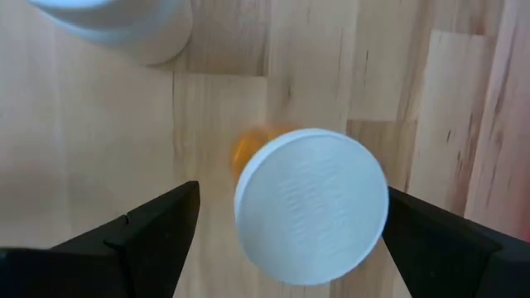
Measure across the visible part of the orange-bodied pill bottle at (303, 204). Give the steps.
Physical size ~ 4.5 cm
Edges: (234, 208), (388, 201)
Apparent size = sqrt((388 - 234)**2 + (208 - 201)**2) = 154 px
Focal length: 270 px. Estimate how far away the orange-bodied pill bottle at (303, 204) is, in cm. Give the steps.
Distance from the camera = focal length * physical size / apparent size = 270 * 4.5 / 154 = 7.9 cm
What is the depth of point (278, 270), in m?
0.075
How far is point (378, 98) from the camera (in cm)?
14.3
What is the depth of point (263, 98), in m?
0.131
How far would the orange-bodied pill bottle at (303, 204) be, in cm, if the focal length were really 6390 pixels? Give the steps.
Distance from the camera = focal length * physical size / apparent size = 6390 * 4.5 / 154 = 186.7 cm
